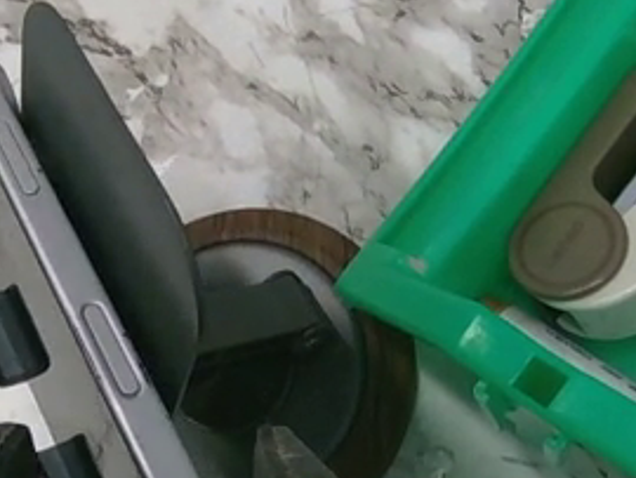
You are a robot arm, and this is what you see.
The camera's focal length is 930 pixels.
how far away is the spot at <502, 304> from the camera in this shot
Give it in centimeters. Roughly is fine.

22 centimeters

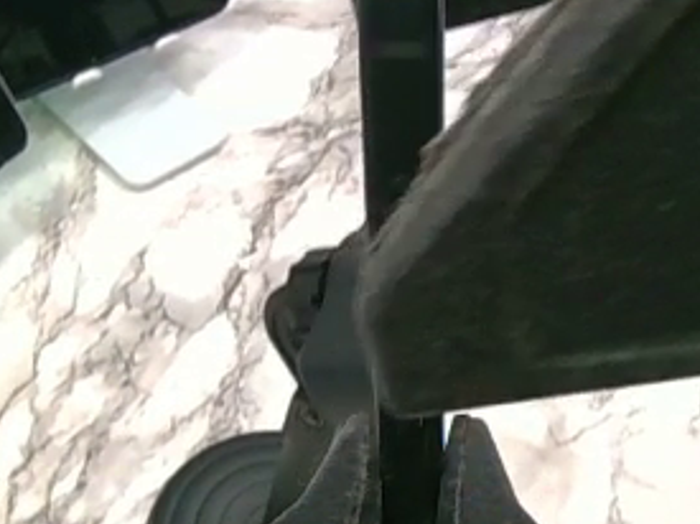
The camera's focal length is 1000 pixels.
how far away is the spot at <418, 298> from the camera in this shot
Give it in centimeters. Roughly is fine.

8 centimeters

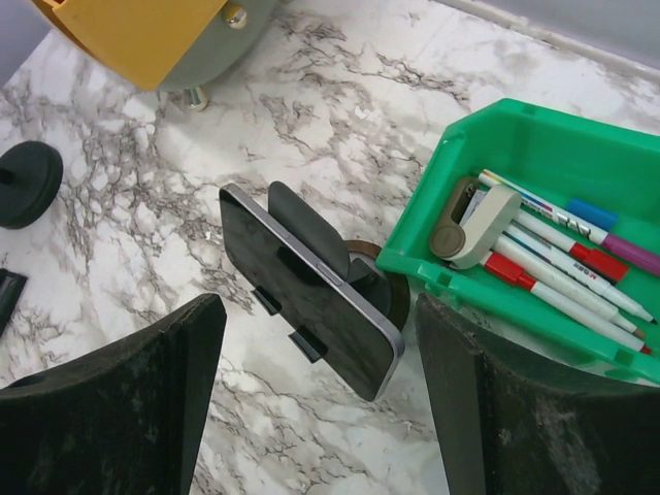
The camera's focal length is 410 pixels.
how far away is the spot at <0, 189> from the camera in this shot
Give it in centimeters. Roughly is fine.

47 centimeters

